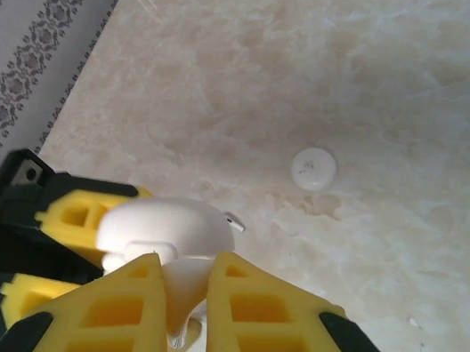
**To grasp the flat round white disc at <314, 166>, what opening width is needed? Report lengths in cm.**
approximately 4.8 cm

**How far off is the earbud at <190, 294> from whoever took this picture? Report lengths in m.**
approximately 0.089 m

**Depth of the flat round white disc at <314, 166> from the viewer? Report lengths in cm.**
approximately 38.4 cm

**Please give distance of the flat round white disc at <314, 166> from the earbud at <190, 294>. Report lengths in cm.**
approximately 32.7 cm

